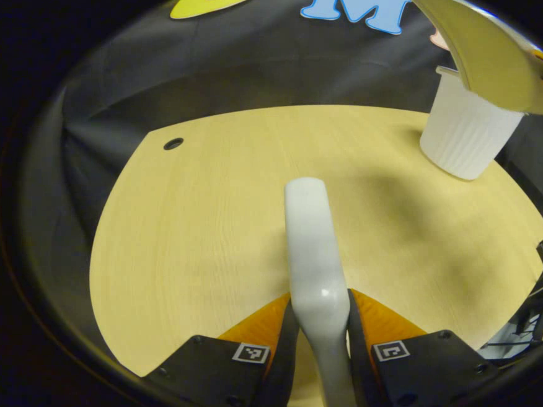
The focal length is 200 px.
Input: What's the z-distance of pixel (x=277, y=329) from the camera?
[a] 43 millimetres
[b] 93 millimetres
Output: [b] 93 millimetres
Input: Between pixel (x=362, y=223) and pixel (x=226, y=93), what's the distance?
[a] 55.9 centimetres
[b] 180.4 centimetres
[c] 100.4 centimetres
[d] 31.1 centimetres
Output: [a] 55.9 centimetres
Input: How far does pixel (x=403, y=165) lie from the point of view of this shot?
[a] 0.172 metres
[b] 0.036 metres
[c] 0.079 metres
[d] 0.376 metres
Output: [d] 0.376 metres
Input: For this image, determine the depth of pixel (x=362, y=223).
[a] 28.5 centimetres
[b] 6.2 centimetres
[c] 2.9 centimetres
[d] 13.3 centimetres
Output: [a] 28.5 centimetres
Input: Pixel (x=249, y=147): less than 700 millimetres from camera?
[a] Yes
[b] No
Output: [a] Yes
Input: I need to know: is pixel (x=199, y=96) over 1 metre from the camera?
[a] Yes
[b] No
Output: [b] No
